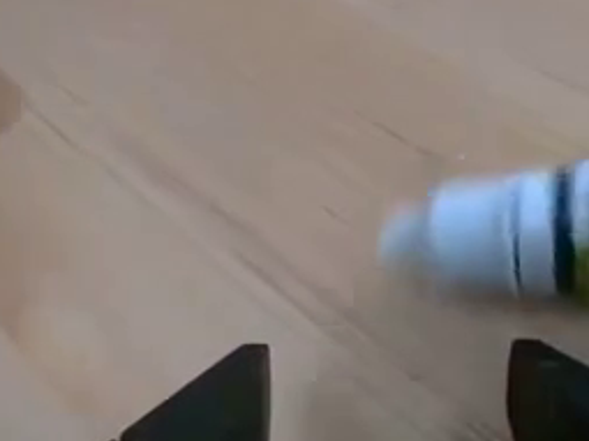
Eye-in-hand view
The point at (x=509, y=88) is how far from the camera?
1. 9.3 cm
2. 6.1 cm
1

Give the 3D distance separating the point at (x=525, y=56) and the point at (x=509, y=88).
0.5 cm

the camera and the point at (x=509, y=121) more than 19 cm apart?
1. Yes
2. No
2

Tell me how far into the scene the point at (x=338, y=319) sits, measured from the camera.
1. 9.2 cm
2. 17.9 cm
1

